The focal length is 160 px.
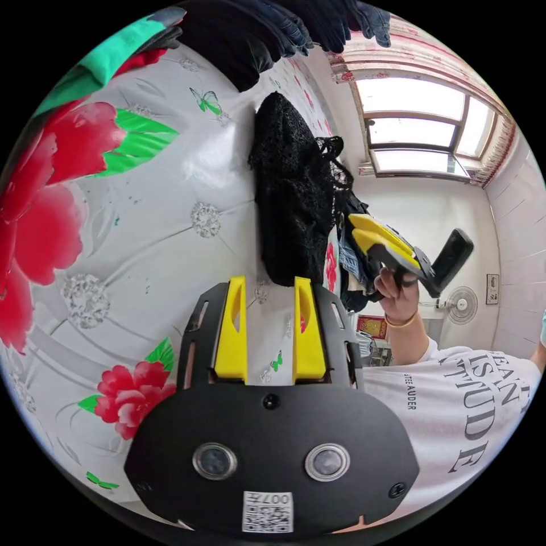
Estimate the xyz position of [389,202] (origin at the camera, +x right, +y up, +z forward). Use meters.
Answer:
(1.524, 1.013, 1.669)

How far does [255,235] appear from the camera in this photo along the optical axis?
0.187 metres

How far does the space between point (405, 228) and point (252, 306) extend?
2360 millimetres

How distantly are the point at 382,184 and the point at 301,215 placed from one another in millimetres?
2374

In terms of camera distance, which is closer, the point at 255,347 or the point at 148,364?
the point at 148,364

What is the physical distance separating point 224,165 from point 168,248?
0.106 metres

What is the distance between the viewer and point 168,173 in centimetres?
9.0

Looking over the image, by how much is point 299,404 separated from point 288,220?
164mm

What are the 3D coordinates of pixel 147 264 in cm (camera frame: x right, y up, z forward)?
(-8.4, 0.9, 8.6)

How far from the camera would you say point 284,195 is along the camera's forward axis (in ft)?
0.554

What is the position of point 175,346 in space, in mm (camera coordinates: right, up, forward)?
(-76, -52, 102)

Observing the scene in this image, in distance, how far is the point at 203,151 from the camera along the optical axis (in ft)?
0.373

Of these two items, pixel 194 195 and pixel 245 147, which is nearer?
pixel 194 195

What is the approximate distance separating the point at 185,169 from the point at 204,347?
133 millimetres

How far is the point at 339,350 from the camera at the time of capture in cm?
7.0

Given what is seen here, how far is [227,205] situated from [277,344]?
20.4 centimetres

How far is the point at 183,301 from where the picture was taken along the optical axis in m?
0.111

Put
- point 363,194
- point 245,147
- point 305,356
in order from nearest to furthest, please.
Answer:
1. point 305,356
2. point 245,147
3. point 363,194

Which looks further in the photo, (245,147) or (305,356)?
(245,147)

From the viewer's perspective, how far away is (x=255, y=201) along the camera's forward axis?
18.5 centimetres

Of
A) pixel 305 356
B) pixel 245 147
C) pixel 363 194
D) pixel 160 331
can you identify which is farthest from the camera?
pixel 363 194

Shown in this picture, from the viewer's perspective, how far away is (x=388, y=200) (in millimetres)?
1668

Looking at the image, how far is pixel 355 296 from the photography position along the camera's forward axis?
2.585 feet
